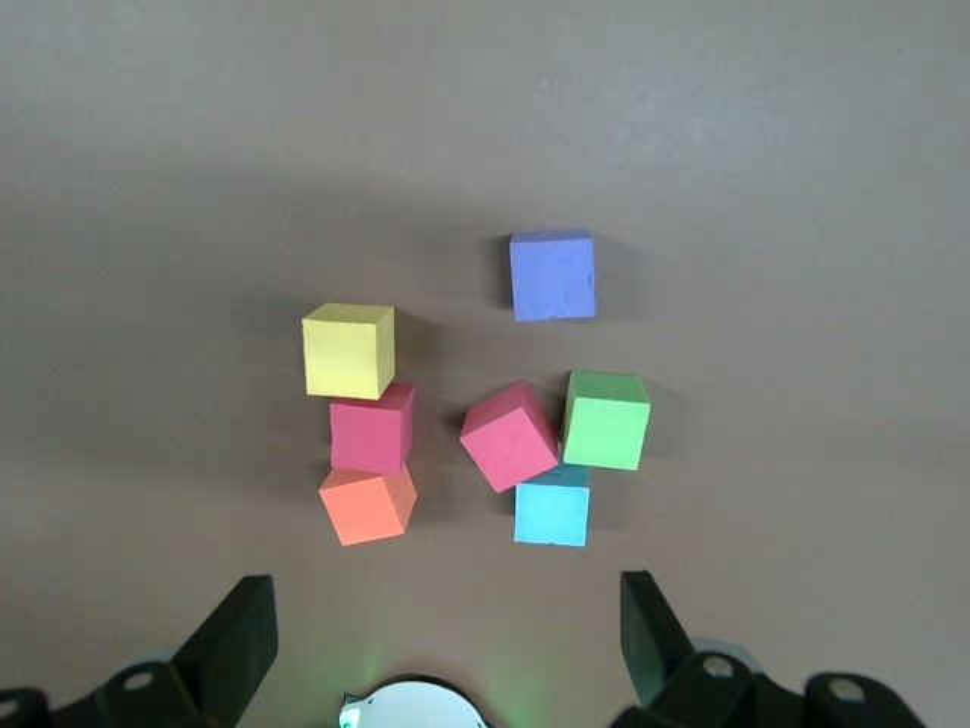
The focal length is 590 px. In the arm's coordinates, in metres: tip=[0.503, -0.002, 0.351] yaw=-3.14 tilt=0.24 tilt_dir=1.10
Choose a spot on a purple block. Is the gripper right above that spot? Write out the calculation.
Purple block: at (553, 269)
Going straight down, the gripper lands at: (516, 302)
Offset right in the image ~ 0.030 m
Offset up in the image ~ 0.038 m
Image right, in the arm's axes = (cos(yaw), sin(yaw)) = (cos(-3.14), sin(-3.14)) = (-1.000, -0.002)
Image up, in the arm's axes = (-sin(yaw), cos(yaw)) = (0.002, -1.000)
Move = offset right * image right + offset up * image up = 0.030 * (-1.000, -0.002) + 0.038 * (0.002, -1.000) = (-0.030, -0.038) m
New position = tip + move = (0.503, -0.002) + (-0.030, -0.038) = (0.473, -0.040) m
Length of the move = sqrt((-0.030)**2 + (-0.038)**2) = 0.048 m
Lined up (within 0.02 m)? 0.048 >= 0.02, so no
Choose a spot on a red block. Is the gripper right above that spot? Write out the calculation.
Red block: at (369, 507)
Going straight down, the gripper lands at: (516, 302)
Offset right in the image ~ -0.123 m
Offset up in the image ~ -0.167 m
Image right, in the arm's axes = (cos(yaw), sin(yaw)) = (cos(-3.14), sin(-3.14)) = (-1.000, -0.002)
Image up, in the arm's axes = (-sin(yaw), cos(yaw)) = (0.002, -1.000)
Move = offset right * image right + offset up * image up = -0.123 * (-1.000, -0.002) + (-0.167) * (0.002, -1.000) = (0.123, 0.167) m
New position = tip + move = (0.503, -0.002) + (0.123, 0.167) = (0.626, 0.165) m
Length of the move = sqrt(0.123**2 + 0.167**2) = 0.207 m
Lined up (within 0.02 m)? 0.207 >= 0.02, so no
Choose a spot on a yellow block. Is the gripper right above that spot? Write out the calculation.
Yellow block: at (349, 340)
Going straight down, the gripper lands at: (516, 302)
Offset right in the image ~ -0.126 m
Offset up in the image ~ -0.018 m
Image right, in the arm's axes = (cos(yaw), sin(yaw)) = (cos(-3.14), sin(-3.14)) = (-1.000, -0.002)
Image up, in the arm's axes = (-sin(yaw), cos(yaw)) = (0.002, -1.000)
Move = offset right * image right + offset up * image up = -0.126 * (-1.000, -0.002) + (-0.018) * (0.002, -1.000) = (0.126, 0.018) m
New position = tip + move = (0.503, -0.002) + (0.126, 0.018) = (0.629, 0.016) m
Length of the move = sqrt(0.126**2 + 0.018**2) = 0.127 m
Lined up (within 0.02 m)? 0.127 >= 0.02, so no
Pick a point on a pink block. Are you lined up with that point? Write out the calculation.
Pink block: at (506, 433)
Going straight down, the gripper lands at: (516, 302)
Offset right in the image ~ -0.004 m
Offset up in the image ~ -0.094 m
Image right, in the arm's axes = (cos(yaw), sin(yaw)) = (cos(-3.14), sin(-3.14)) = (-1.000, -0.002)
Image up, in the arm's axes = (-sin(yaw), cos(yaw)) = (0.002, -1.000)
Move = offset right * image right + offset up * image up = -0.004 * (-1.000, -0.002) + (-0.094) * (0.002, -1.000) = (0.004, 0.094) m
New position = tip + move = (0.503, -0.002) + (0.004, 0.094) = (0.507, 0.092) m
Length of the move = sqrt(0.004**2 + 0.094**2) = 0.094 m
Lined up (within 0.02 m)? 0.094 >= 0.02, so no
